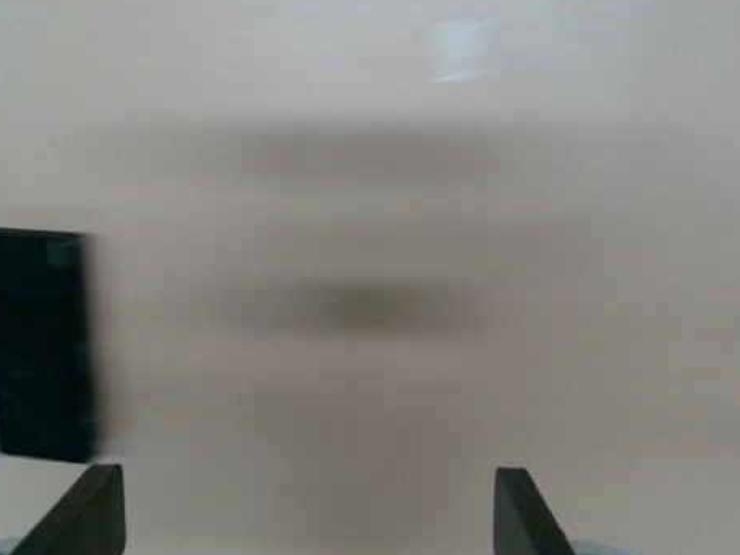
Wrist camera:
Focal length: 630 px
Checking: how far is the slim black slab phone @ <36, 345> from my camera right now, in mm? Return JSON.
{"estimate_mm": 399}

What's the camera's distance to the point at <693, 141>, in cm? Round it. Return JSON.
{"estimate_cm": 34}

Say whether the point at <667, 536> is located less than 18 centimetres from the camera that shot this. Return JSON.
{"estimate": false}

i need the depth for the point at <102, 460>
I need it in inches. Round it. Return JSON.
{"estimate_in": 17}

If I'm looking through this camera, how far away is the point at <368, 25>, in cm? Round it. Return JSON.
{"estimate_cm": 33}

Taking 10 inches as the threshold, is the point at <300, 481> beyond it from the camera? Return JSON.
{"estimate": true}

